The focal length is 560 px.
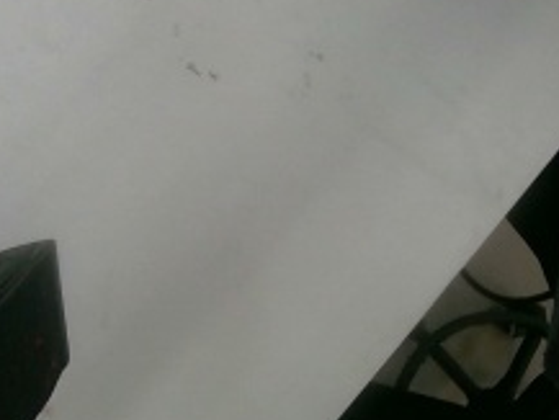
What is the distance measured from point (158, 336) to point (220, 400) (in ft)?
0.15

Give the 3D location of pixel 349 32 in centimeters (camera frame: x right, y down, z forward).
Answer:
(3.6, -9.2, 29.8)

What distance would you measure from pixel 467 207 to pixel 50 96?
22.2 centimetres

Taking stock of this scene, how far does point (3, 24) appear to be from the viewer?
0.869ft

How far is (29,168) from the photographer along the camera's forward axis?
26.0cm

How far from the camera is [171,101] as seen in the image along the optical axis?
0.906 ft

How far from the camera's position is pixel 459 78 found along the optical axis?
12.22 inches

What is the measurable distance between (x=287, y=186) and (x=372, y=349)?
9.5 centimetres

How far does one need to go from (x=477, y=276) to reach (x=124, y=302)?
91.9 cm

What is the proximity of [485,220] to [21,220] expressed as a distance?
238mm

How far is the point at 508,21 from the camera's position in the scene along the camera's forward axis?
319 mm

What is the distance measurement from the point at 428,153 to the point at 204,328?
5.87 inches

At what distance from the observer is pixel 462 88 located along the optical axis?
12.21 inches

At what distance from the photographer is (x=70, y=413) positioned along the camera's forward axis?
0.26 m

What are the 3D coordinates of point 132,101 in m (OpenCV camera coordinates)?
(-0.072, -0.053, 0.273)

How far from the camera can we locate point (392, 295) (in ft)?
0.97

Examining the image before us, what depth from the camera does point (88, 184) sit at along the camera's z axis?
10.45 inches

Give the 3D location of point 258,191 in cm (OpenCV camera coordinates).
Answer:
(-1.1, -0.9, 28.2)
